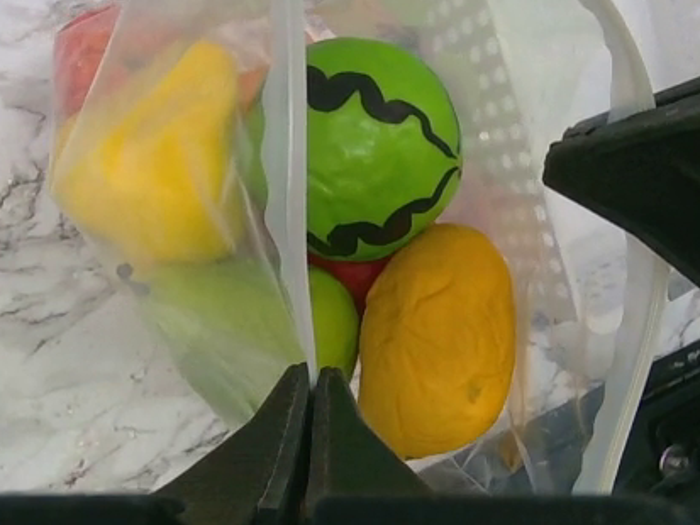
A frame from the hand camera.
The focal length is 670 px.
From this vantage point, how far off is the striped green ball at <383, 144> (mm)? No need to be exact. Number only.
224
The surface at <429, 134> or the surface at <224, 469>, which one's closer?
surface at <224, 469>
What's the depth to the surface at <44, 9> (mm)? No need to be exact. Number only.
323
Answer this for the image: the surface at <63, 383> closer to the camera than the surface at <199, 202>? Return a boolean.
False
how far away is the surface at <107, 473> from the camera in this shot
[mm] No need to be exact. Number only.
333
